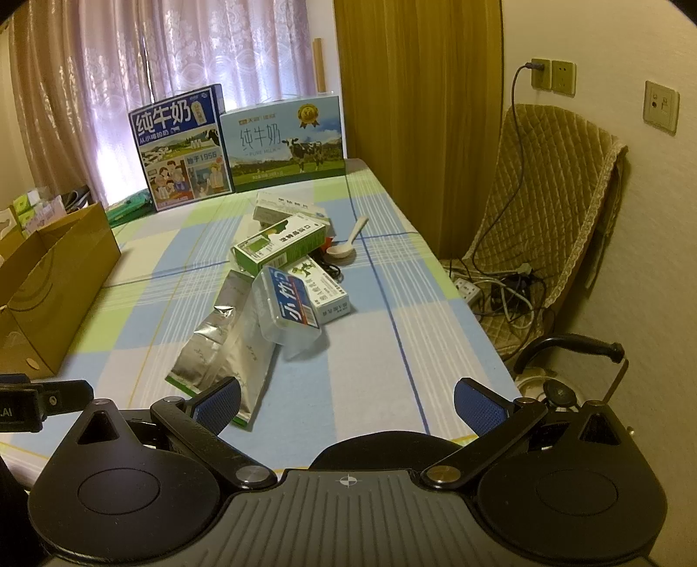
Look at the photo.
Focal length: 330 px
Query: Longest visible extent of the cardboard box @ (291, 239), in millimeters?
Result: Approximately 128 mm.
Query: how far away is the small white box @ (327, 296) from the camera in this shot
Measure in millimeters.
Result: Approximately 364 mm.
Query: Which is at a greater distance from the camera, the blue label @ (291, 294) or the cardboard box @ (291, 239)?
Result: The cardboard box.
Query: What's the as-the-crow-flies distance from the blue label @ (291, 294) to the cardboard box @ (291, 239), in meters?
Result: Approximately 0.110 m.
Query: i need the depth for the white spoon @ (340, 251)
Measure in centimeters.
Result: Approximately 47.0 cm.
